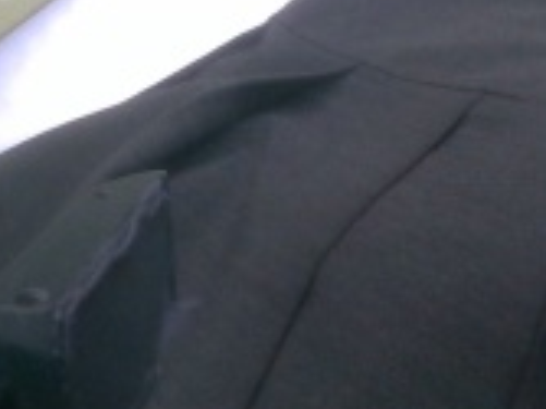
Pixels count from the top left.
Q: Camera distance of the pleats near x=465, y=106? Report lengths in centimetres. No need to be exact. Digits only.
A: 23
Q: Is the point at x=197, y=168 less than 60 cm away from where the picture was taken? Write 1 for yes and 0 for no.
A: 1
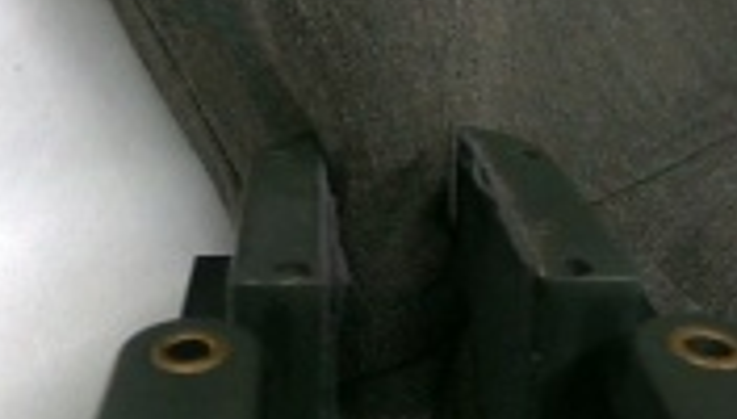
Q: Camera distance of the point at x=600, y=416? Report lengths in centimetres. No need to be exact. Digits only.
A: 8
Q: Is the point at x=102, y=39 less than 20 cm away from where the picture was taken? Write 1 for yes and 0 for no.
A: 1
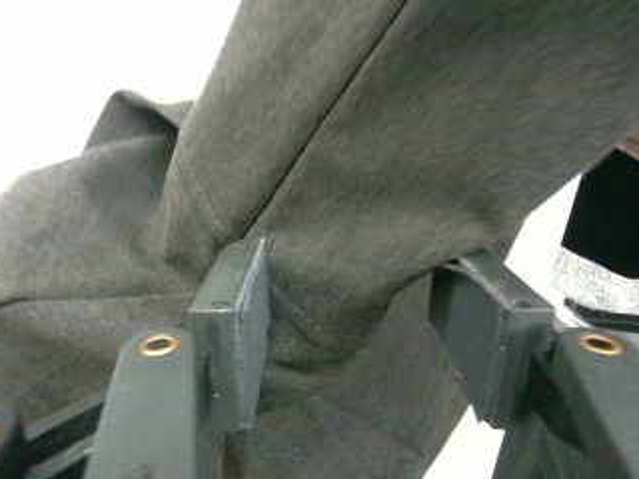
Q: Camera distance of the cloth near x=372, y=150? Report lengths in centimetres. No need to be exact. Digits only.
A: 9
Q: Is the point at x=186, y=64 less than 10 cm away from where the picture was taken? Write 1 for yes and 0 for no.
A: 0
